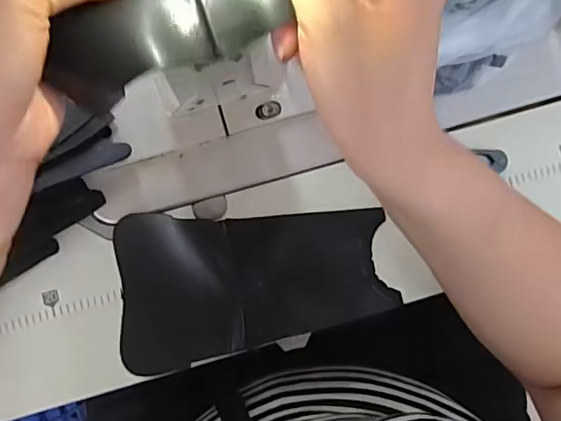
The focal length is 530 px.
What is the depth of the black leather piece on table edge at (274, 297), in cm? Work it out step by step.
Edge pixels: (123, 311), (401, 294)
Actual size ≈ 20.1 cm
Apparent size = √((401 - 123)² + (311 - 294)²) = 279 px
Distance = focal length · actual size / apparent size = 530 · 20.1 / 279 = 38.2 cm
